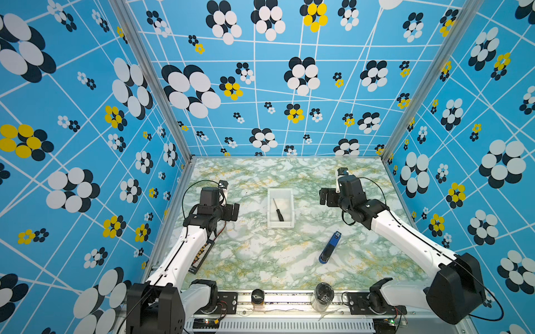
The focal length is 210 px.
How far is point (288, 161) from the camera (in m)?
1.209
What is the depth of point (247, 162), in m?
1.202
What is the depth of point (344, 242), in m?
0.900
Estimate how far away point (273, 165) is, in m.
1.194
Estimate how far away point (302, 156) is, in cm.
127.0
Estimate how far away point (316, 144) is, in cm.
121.0
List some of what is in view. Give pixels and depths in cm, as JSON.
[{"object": "black handled screwdriver", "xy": [281, 218], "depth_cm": 95.7}, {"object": "blue black stapler", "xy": [324, 257], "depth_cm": 81.7}, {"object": "white plastic bin", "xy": [284, 198], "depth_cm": 104.0}]
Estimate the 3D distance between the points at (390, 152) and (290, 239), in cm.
79.1
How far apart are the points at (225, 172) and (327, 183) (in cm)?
57.0
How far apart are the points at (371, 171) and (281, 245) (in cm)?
66.9
